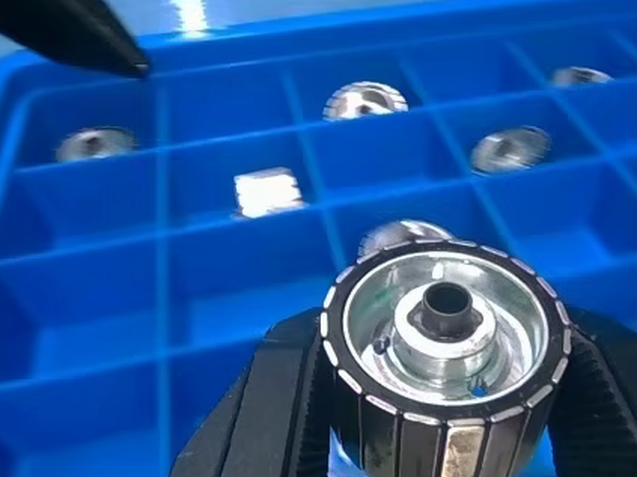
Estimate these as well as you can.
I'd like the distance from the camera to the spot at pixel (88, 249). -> That's 7.0in.
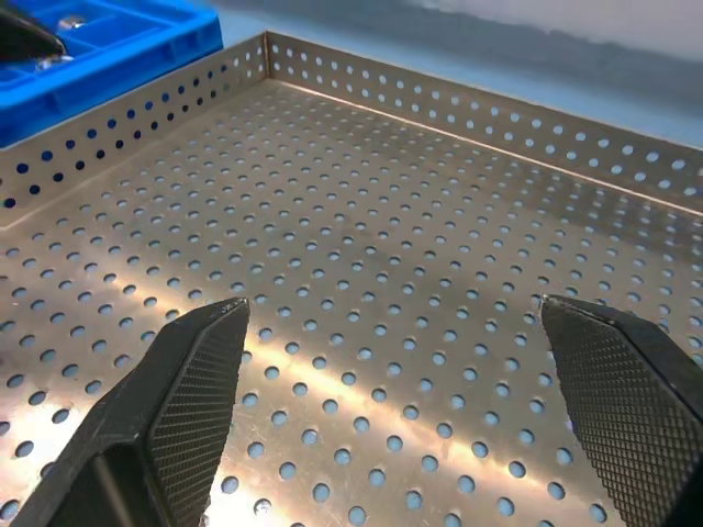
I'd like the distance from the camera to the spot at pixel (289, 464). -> That's 7.4in.
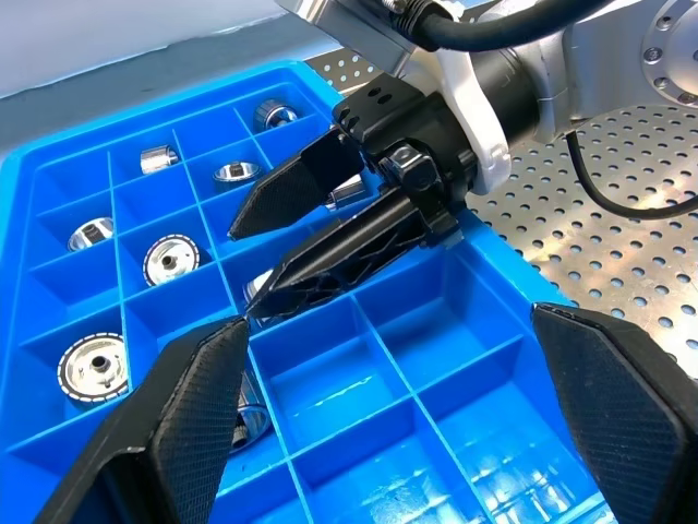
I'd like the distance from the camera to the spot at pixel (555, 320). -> That's 3.8in.
